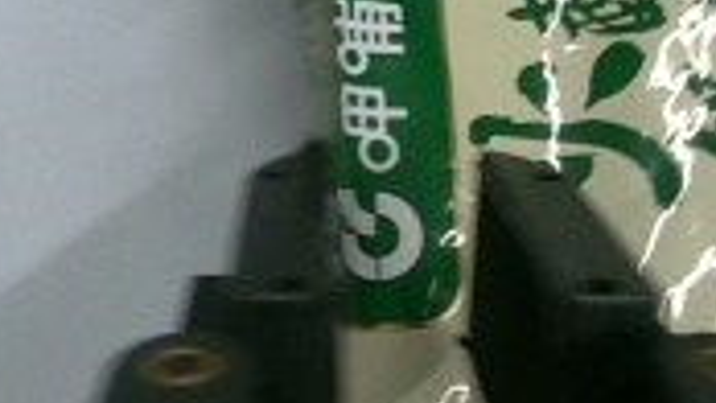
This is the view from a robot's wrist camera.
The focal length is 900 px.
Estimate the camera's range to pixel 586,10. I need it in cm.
12.4 centimeters
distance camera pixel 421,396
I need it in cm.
9.7 centimeters
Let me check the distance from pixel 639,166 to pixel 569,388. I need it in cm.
4.4 centimeters
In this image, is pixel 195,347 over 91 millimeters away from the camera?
no
